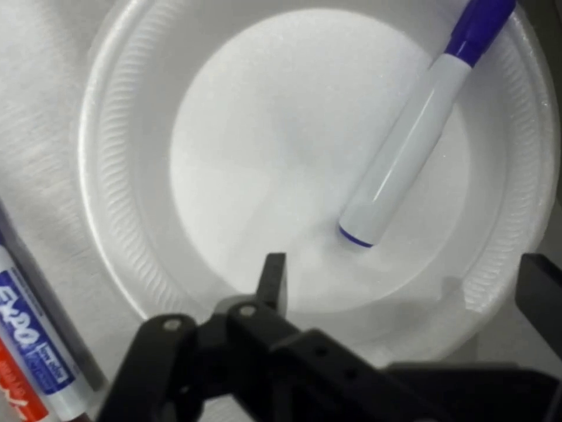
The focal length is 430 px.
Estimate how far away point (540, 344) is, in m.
0.261
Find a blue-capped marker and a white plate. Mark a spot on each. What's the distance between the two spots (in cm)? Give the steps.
Blue-capped marker: pixel (410, 142), depth ≈ 21.4 cm
White plate: pixel (246, 94), depth ≈ 20.8 cm
Difference in the image plane ≈ 8.3 cm
Depth difference = 21.4 − 20.8 = 0.6 cm
Straight-line distance = √(difference in the image plane² + depth difference²) = √(8.3² + 0.6²) = 8.3 cm
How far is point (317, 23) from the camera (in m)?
0.206
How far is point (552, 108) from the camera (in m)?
0.213
